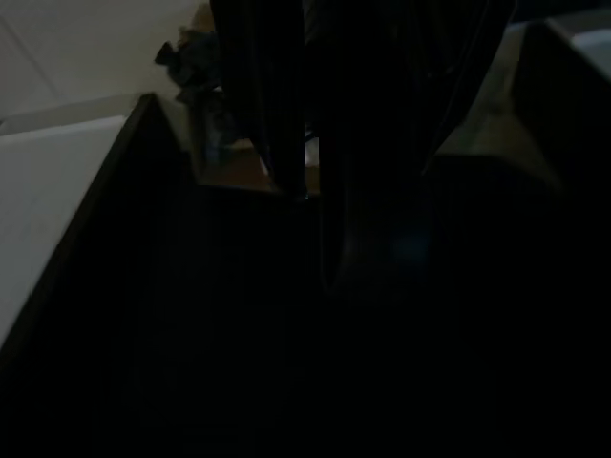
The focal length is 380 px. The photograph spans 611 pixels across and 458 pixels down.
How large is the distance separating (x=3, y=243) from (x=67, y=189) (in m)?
0.114

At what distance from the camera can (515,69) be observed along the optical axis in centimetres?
65.9

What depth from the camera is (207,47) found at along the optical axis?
0.476 metres

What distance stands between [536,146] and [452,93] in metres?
0.687

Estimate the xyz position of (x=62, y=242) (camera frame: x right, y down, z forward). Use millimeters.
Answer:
(-308, 9, 471)

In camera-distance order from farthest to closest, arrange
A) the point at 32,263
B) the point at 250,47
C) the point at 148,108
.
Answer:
the point at 148,108
the point at 32,263
the point at 250,47

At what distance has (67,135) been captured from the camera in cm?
68.8

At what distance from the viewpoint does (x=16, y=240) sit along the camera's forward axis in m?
0.518

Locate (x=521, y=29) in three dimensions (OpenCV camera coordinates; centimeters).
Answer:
(35.3, -34.1, 61.7)

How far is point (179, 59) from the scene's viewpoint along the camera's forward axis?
47.7 cm

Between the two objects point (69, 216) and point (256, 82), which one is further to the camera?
point (69, 216)

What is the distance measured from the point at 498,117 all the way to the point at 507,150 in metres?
0.066

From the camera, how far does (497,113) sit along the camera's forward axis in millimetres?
712

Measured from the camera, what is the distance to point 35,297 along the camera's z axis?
41.8cm

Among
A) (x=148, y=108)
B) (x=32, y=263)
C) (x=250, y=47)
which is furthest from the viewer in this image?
(x=148, y=108)

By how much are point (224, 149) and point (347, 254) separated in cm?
64.3

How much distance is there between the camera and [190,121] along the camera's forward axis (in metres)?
0.576

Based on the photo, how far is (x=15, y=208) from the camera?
0.570 metres

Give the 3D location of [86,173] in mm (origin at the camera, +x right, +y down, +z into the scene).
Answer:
(-350, -99, 594)

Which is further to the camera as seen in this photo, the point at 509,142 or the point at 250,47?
the point at 509,142

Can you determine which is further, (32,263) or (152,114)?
(152,114)

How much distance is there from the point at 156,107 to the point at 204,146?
0.133 meters
